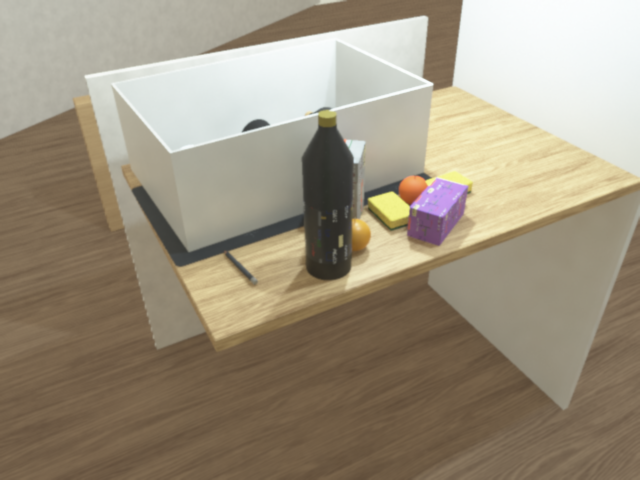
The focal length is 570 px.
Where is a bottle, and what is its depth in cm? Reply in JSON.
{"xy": [328, 201], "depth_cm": 96.3}
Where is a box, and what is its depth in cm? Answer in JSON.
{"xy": [437, 211], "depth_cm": 112.0}
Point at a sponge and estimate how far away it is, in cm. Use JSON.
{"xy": [389, 210], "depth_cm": 120.4}
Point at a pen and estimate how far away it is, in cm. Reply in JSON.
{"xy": [241, 268], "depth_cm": 108.2}
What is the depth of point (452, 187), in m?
1.193
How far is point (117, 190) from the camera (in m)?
1.679
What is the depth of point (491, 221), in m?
1.213
